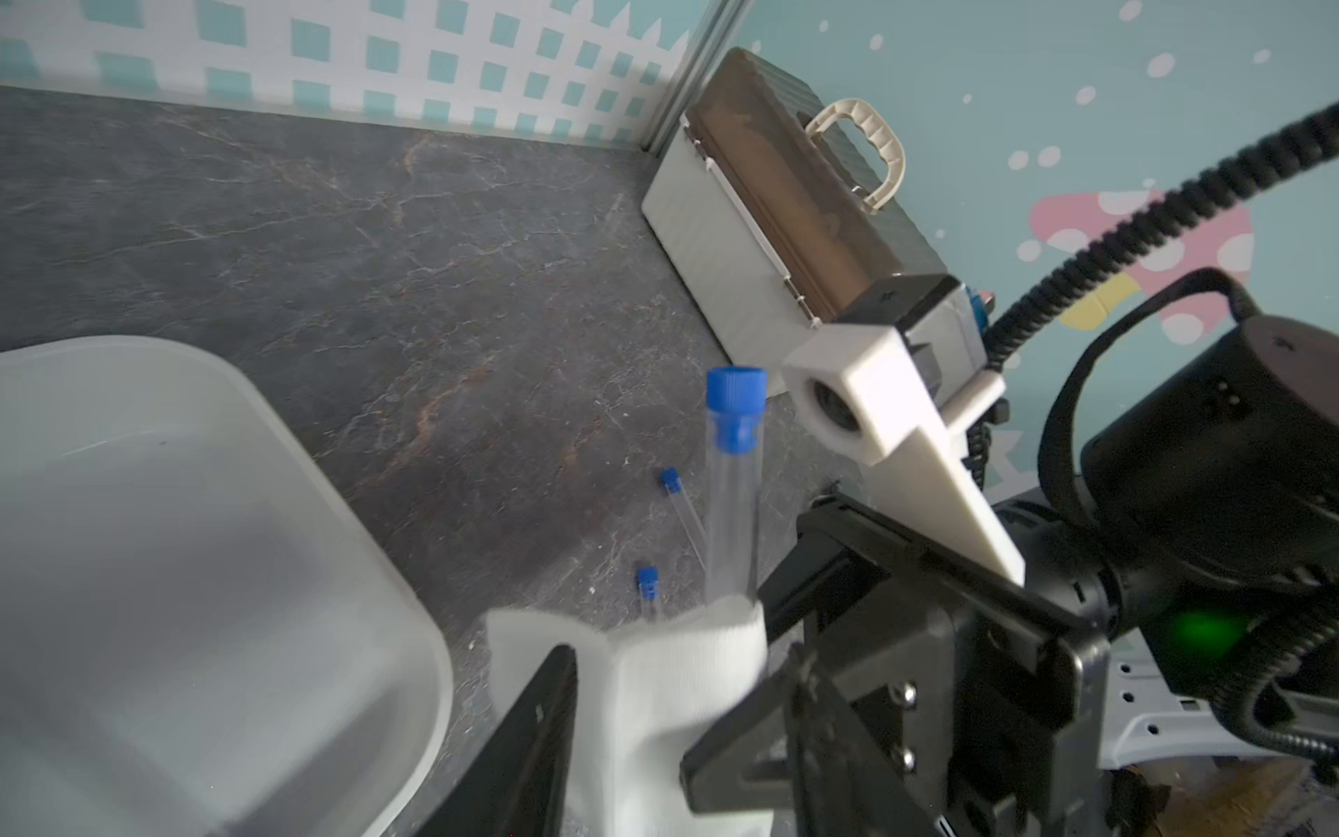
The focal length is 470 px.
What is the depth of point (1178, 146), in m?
0.44
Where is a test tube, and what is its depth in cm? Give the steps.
Position in the image: (736, 385)
Edges: (735, 595), (736, 366)
Apparent span = √((736 - 735)² + (595 - 366)²) = 229 px
True span ≈ 6.0 cm
Depth = focal length · true span / apparent span = 470 · 6.0 / 229 = 12.3 cm
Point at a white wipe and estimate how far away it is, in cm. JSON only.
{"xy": [662, 675], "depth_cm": 12.3}
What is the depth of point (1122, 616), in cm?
16.1
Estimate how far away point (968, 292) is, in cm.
13.3
